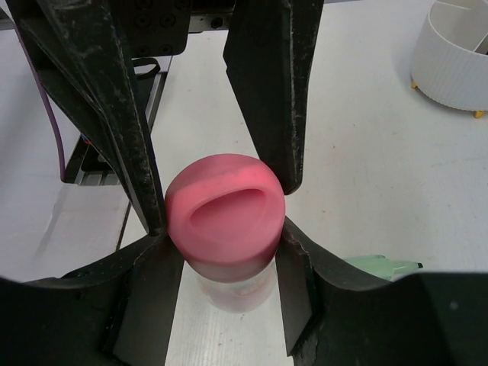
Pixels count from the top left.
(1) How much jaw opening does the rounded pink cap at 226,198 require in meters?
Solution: 0.037 meters
